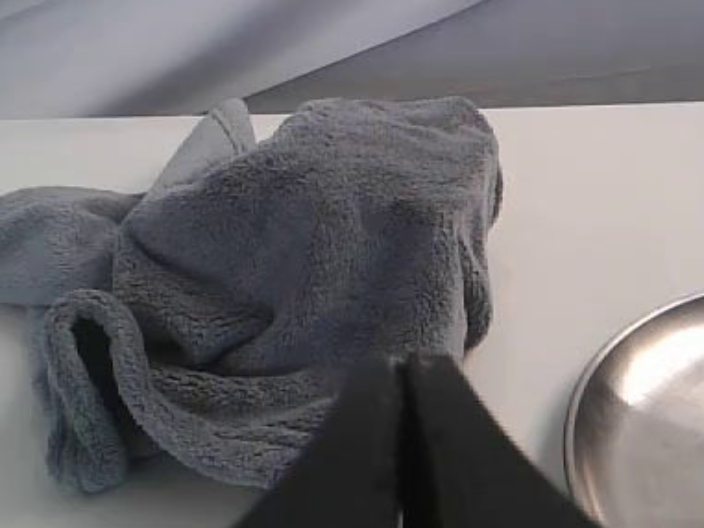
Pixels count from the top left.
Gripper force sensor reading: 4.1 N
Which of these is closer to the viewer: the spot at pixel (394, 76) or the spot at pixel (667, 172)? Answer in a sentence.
Measured from the camera, the closer of the spot at pixel (394, 76) and the spot at pixel (667, 172) is the spot at pixel (667, 172).

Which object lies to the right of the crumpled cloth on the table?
A round, shiny metal object

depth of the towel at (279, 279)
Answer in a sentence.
In this image, the depth of the towel at (279, 279) is roughly 37.6 cm.

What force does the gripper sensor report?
4.1 N

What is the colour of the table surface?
White

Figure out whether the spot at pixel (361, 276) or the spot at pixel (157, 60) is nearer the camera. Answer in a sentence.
In the depth comparison of the spot at pixel (157, 60) and the spot at pixel (361, 276), the closer one is the spot at pixel (361, 276).

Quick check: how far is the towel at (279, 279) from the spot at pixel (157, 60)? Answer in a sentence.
The towel at (279, 279) and the spot at pixel (157, 60) are 82.6 cm apart.

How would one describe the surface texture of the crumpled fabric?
Soft and fuzzy

